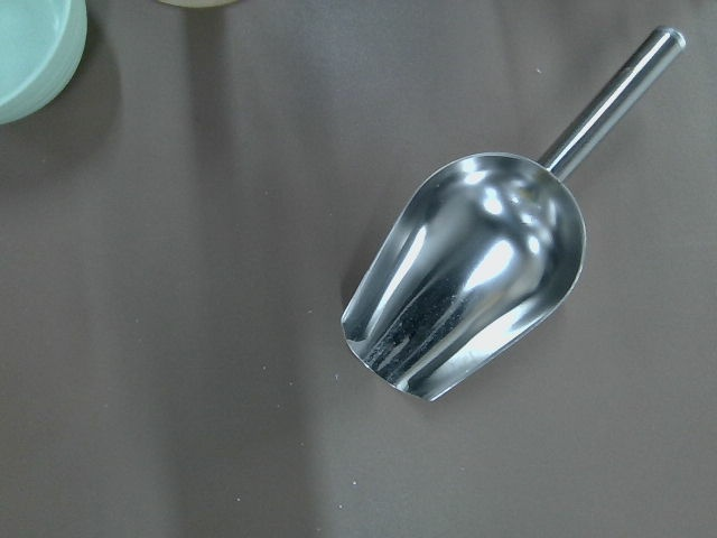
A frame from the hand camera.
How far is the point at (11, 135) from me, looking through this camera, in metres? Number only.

0.323

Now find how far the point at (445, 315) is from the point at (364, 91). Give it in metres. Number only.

0.147

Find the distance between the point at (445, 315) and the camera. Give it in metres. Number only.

0.298

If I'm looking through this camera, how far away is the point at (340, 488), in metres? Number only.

0.313

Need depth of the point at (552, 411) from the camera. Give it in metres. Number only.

0.314

